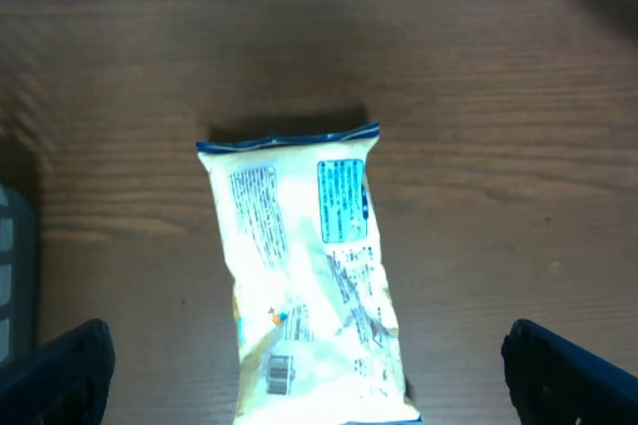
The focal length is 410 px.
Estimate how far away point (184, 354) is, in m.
0.312
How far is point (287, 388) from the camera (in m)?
0.269
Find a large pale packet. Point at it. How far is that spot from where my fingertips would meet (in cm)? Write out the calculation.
Where the fingertips would meet: at (301, 344), depth ≈ 9.5 cm
Large pale packet: at (322, 379), depth ≈ 26.7 cm
Forward = object depth − fingertip depth = 26.7 − 9.5 = 17.2 cm
Right of the fingertips ≈ 1.2 cm
Down from the fingertips ≈ 8.4 cm
Distance = √(forward² + right² + down²) = √(17.2² + 1.2² + 8.4²) = 19.2 cm
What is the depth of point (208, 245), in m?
0.321
